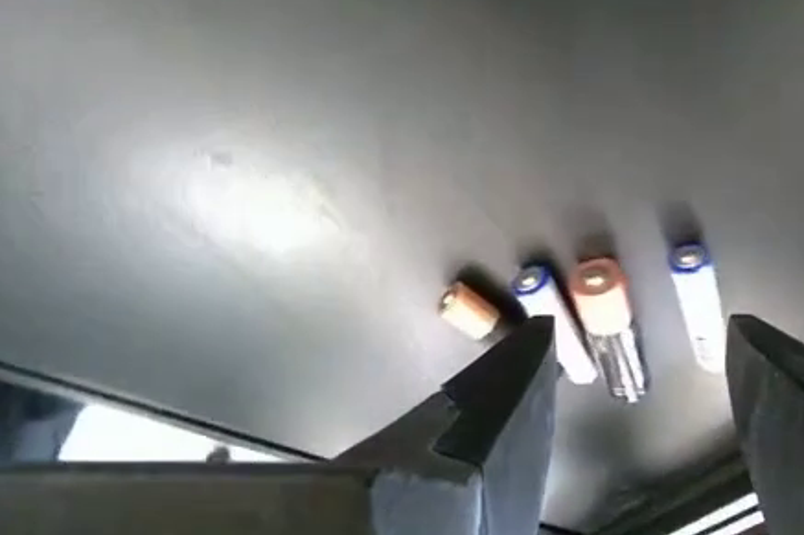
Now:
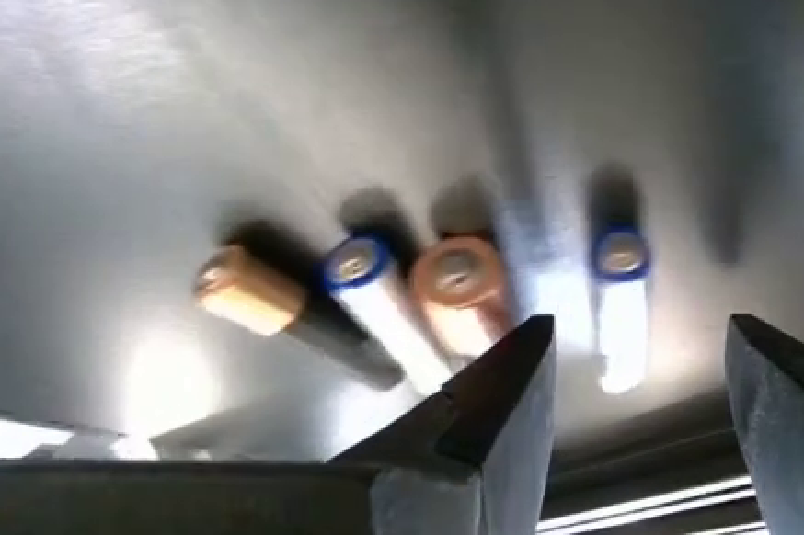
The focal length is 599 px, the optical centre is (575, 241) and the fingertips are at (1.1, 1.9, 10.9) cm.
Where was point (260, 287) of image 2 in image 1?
[473, 308]
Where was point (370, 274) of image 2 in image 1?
[538, 287]
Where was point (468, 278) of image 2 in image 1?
[600, 279]
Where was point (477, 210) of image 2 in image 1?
[601, 241]
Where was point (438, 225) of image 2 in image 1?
[577, 254]
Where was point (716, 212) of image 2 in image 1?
[748, 224]
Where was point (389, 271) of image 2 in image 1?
[549, 285]
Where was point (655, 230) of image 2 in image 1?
[711, 242]
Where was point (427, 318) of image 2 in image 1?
[574, 318]
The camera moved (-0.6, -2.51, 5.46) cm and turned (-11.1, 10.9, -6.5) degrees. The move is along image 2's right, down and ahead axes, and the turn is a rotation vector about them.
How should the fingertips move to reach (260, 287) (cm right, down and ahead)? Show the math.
In image 1: (473, 308)
Lens distortion: small
Corrected for the turn = (473, 308) rotated by (11.1, -10.9, 6.5) degrees = (350, 173)
Disparity in y = 173 − 287 = -114 px
Pixels from centre = 173 − 241 = -68 px
Depth = (focal length × move down − pixels from centre × move ahead) / disparity = (599 × (-2.51) − (-68) × 5.46) / (-114) = (-1503.49 − (-371.28)) / (-114) = -1132.21 / (-114) = 9.9 cm
Right of the camera = (x − centre x) × depth / focal length = (260 − 575) × 9.9 / 599 = -5.2 cm
Down from the camera = (y − centre y) × depth / focal length = (287 − 241) × 9.9 / 599 = 0.8 cm
Offset = (right, down, depth) − fingertips = (-5.2, 0.8, 9.9) − (1.1, 1.9, 10.9) = (-6.3, -1.1, -1.0) cm
Between the fingers? no
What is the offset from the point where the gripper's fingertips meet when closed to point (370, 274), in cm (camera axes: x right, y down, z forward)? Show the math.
In image 1: (538, 287)
Lens distortion: small
Corrected for the turn = (538, 287) rotated by (11.1, -10.9, 6.5) degrees = (422, 159)
Disparity in y = 159 − 274 = -115 px
Pixels from centre = 159 − 241 = -82 px
Depth = (focal length × move down − pixels from centre × move ahead) / disparity = (599 × (-2.51) − (-82) × 5.46) / (-115) = (-1503.49 − (-447.72)) / (-115) = -1055.77 / (-115) = 9.2 cm
Right of the camera = (x − centre x) × depth / focal length = (370 − 575) × 9.2 / 599 = -3.1 cm
Down from the camera = (y − centre y) × depth / focal length = (274 − 241) × 9.2 / 599 = 0.5 cm
Offset = (right, down, depth) − fingertips = (-3.1, 0.5, 9.2) − (1.1, 1.9, 10.9) = (-4.2, -1.4, -1.7) cm
Between the fingers? no
